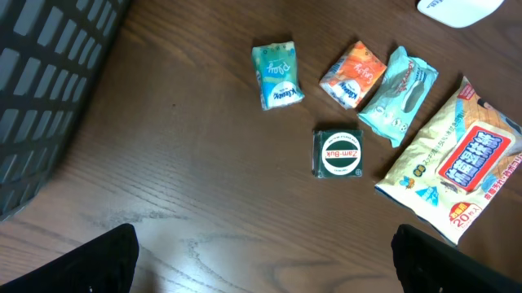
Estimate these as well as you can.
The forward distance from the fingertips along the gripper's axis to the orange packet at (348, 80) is 26.4 centimeters.
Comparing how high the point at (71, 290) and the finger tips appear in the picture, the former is lower.
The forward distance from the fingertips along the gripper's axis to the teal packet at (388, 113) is 25.6 centimeters.
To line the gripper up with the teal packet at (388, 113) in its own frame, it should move 16.2 centimeters to the right and 3.9 centimeters down.
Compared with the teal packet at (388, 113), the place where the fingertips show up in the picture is lower.
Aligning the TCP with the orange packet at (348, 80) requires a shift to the right.
